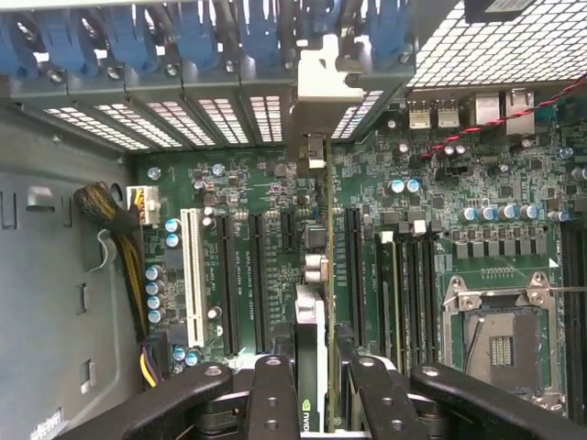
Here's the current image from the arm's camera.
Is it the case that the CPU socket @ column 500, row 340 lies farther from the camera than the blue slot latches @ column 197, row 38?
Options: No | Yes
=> Yes
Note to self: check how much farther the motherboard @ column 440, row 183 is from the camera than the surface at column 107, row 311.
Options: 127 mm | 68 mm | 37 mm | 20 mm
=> 37 mm
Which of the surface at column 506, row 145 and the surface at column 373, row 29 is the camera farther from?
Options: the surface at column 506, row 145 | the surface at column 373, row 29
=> the surface at column 506, row 145
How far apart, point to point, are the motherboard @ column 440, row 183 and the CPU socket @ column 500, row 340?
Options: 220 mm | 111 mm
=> 111 mm
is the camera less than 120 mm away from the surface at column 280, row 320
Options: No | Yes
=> No
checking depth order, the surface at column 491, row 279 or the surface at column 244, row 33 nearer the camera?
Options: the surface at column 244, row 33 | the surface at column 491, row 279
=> the surface at column 244, row 33
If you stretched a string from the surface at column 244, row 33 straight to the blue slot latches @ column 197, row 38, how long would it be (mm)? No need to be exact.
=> 15 mm
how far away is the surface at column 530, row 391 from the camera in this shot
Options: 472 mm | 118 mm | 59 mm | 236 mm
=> 236 mm
